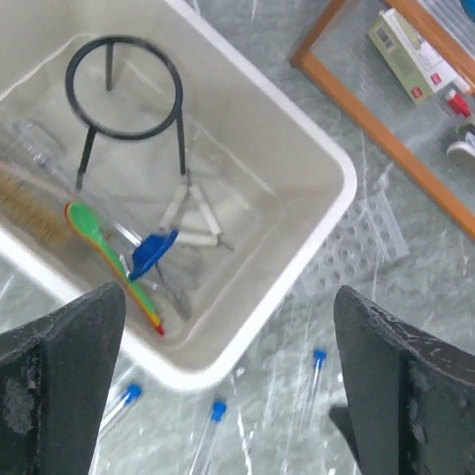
Along the approach vector, what's the offset from the TCP to the brush at (21, 198)? No need to be exact. About 163 millimeters along the axis.
From the tips of the fingers, how far is it to the green dropper at (100, 242)? No need to be exact. I'd put it at 251 millimeters.
What's the distance from the claw tips to the beige bin at (293, 134)? No need to be exact. Close to 218 millimeters.
The brush at (21, 198) is on the left or the right of the end effector? Left, that's it.
